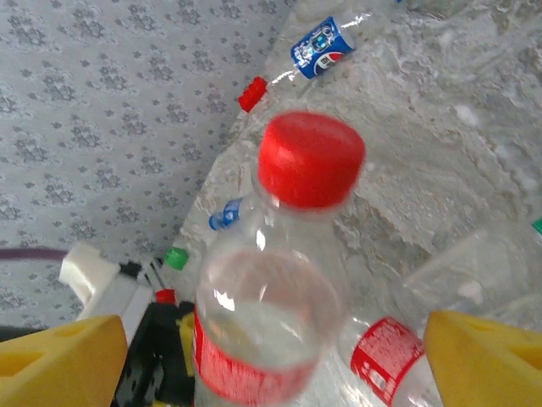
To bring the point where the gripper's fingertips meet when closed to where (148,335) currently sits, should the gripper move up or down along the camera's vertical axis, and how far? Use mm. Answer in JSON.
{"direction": "down", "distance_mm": 55}

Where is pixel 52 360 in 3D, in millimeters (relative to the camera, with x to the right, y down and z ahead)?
(-44, 32, 66)

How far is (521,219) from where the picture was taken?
279 mm

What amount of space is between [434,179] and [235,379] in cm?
29.9

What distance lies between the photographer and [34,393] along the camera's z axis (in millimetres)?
60

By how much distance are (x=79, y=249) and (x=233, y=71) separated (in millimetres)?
593

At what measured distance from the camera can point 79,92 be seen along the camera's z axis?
0.560m

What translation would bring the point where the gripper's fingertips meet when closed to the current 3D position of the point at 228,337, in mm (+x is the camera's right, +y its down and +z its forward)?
(-17, 15, 30)

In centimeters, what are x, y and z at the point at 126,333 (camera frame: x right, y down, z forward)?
(-7.2, 6.5, 16.3)

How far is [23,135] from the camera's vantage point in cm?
54.0

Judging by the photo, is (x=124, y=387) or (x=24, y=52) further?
(x=24, y=52)

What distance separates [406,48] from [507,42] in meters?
0.118

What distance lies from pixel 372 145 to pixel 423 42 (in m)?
0.141

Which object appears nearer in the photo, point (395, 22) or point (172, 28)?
point (395, 22)

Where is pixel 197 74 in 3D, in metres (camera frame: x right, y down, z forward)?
(-0.148, -0.258, 0.656)

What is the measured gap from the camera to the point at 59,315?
68.2 centimetres

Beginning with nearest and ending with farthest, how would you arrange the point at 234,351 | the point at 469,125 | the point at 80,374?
the point at 80,374 < the point at 234,351 < the point at 469,125

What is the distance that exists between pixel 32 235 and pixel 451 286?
67.6 centimetres

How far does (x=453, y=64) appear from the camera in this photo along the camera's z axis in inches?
14.50

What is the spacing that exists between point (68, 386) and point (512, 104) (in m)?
0.388

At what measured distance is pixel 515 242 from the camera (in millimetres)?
276

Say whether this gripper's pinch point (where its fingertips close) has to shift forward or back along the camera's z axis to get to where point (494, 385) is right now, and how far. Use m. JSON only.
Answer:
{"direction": "back", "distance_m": 0.027}

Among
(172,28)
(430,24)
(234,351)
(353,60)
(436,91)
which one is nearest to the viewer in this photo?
(234,351)

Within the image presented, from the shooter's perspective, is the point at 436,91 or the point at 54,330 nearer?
the point at 54,330

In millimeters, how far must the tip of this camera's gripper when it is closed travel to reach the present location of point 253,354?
36

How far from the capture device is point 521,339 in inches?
2.83

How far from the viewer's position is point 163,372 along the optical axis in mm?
247
